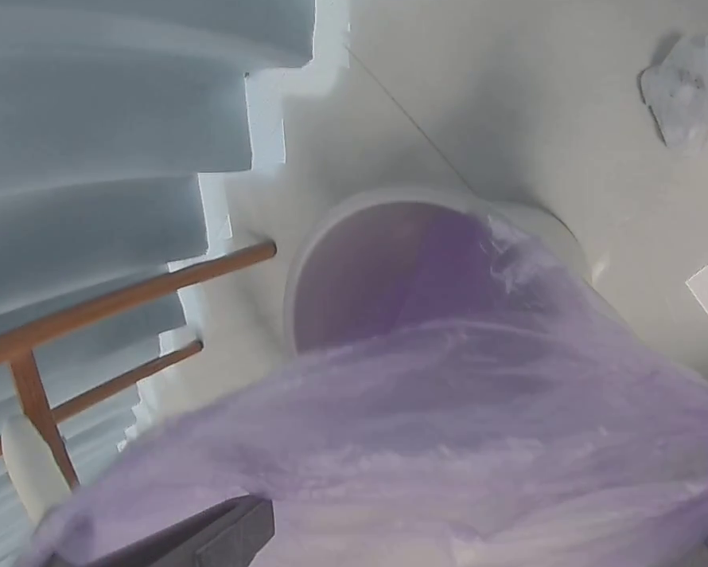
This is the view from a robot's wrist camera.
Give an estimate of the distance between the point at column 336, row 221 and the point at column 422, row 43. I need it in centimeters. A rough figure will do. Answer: 32 centimetres
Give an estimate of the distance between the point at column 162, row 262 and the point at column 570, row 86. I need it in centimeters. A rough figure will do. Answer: 65 centimetres
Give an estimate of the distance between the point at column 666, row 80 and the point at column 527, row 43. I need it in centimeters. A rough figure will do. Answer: 16 centimetres
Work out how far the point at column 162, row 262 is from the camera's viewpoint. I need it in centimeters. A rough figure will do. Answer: 69 centimetres
